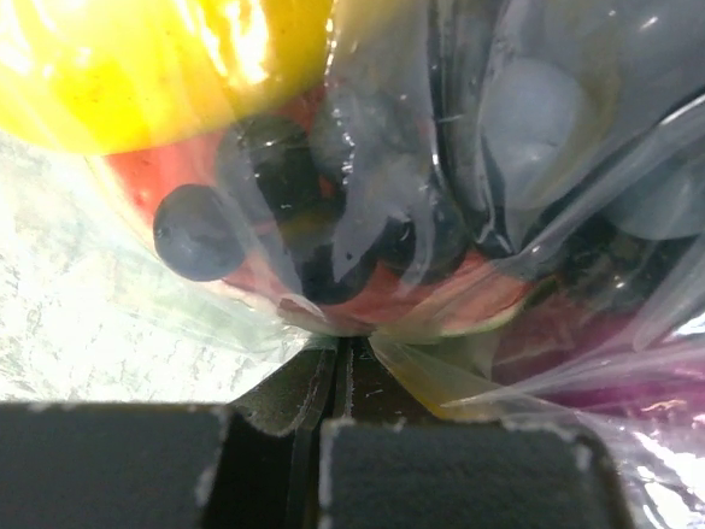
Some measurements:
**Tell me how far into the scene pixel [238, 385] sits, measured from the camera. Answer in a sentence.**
By my estimate, pixel [238, 385] is 17.6 centimetres from the camera.

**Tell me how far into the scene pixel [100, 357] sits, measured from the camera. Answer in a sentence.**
By my estimate, pixel [100, 357] is 17.0 centimetres from the camera.

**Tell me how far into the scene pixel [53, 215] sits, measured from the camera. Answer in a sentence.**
By my estimate, pixel [53, 215] is 14.4 centimetres from the camera.

